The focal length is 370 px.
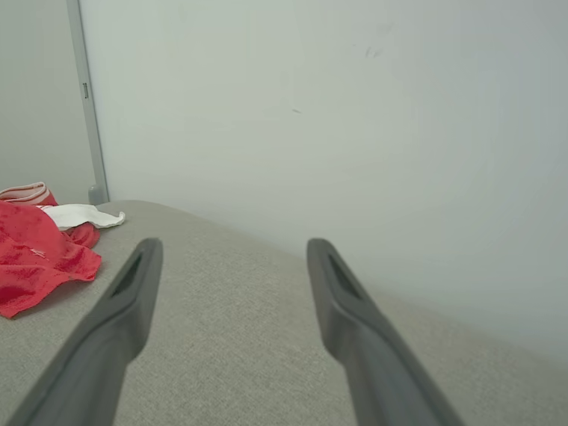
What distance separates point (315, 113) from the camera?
0.586m

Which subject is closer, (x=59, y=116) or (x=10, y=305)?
(x=10, y=305)

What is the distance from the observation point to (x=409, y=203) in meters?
0.548

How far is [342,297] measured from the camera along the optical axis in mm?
86

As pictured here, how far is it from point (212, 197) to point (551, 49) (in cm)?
56.7

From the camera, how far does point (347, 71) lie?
0.542 m

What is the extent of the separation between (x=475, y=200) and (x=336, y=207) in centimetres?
19.2

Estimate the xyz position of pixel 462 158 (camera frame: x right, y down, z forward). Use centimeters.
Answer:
(22.4, -6.8, 49.6)

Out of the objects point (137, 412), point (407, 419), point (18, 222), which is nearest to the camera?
point (407, 419)

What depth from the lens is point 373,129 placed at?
54.6 cm

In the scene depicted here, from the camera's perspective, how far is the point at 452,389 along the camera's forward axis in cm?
30.9

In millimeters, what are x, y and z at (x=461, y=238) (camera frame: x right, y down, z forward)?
(236, 35, 524)

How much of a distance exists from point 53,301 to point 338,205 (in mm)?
430

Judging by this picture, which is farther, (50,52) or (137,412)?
(50,52)

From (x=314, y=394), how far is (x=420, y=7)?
0.459 m

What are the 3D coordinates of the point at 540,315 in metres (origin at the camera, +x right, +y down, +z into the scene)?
(0.325, 0.131, 0.498)

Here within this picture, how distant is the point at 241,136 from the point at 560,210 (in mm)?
473

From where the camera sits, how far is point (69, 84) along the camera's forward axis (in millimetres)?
823

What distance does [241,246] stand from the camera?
0.511 meters

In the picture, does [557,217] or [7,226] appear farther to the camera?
[557,217]

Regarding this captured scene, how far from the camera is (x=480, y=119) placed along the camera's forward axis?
1.558ft

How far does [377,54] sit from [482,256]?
0.993 feet

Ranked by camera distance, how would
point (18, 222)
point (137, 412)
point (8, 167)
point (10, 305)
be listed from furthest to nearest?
point (8, 167), point (18, 222), point (10, 305), point (137, 412)
